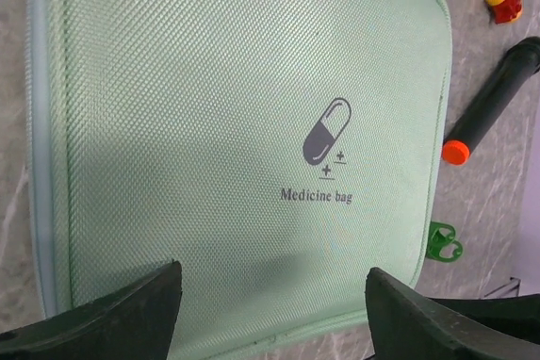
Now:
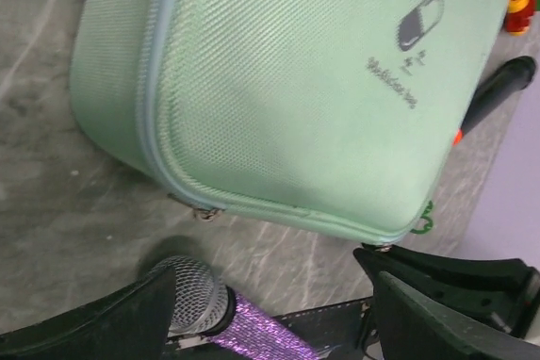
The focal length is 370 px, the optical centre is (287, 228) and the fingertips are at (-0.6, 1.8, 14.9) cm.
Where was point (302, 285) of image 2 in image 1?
[329, 351]
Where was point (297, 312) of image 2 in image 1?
out of view
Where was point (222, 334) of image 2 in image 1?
out of view
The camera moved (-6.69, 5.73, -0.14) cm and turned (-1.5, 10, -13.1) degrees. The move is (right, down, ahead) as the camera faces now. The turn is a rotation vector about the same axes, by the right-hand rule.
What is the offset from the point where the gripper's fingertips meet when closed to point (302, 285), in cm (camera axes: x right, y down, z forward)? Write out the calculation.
Same point in image 1: (329, 351)
Lens distortion: small
With the camera's turn undone = (329, 351) rotated by (1.5, -10, 13.1) degrees = (237, 340)
Parallax in x = 237 - 302 = -65 px
Pixels from centre = 237 - 287 = -50 px
Depth = (focal length * move right - pixels from centre * move ahead) / parallax = (370 * (-6.69) - (-50) * (-0.14)) / (-65) = (-2475.3 - 7) / (-65) = -2482.3 / (-65) = 38.2 cm
Right of the camera = (x - centre x) * depth / focal length = (302 - 287) * 38.2 / 370 = 1.5 cm
Down from the camera = (y - centre y) * depth / focal length = (285 - 228) * 38.2 / 370 = 5.9 cm
Offset = (right, down, depth) - fingertips = (1.5, 5.9, 38.2) - (-0.6, 1.8, 14.9) = (2.1, 4.1, 23.3) cm
Between the fingers? no
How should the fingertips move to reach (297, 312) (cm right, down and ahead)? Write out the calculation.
Same point in image 1: out of view, so can't triangulate
Estimated depth: about 40.2 cm
Right of the camera = (x - centre x) * depth / focal length = (297 - 287) * 40.2 / 370 = 1.1 cm
Down from the camera = (y - centre y) * depth / focal length = (312 - 228) * 40.2 / 370 = 9.1 cm
Offset = (right, down, depth) - fingertips = (1.1, 9.1, 40.2) - (-0.6, 1.8, 14.9) = (1.7, 7.3, 25.3) cm
Between the fingers? no
